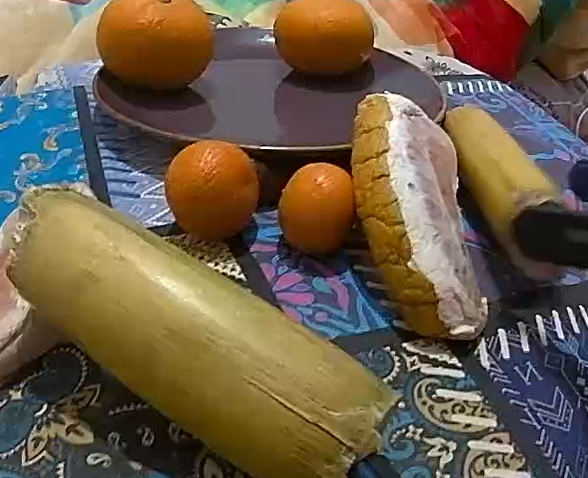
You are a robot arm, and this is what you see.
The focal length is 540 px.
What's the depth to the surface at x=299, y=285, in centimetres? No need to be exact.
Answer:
19 cm.
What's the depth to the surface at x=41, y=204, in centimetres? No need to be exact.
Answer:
13 cm.
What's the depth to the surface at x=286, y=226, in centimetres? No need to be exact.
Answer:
20 cm.
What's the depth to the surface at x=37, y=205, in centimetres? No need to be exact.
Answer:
13 cm.
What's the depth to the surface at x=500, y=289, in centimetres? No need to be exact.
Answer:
21 cm.
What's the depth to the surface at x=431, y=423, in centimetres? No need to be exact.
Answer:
15 cm.
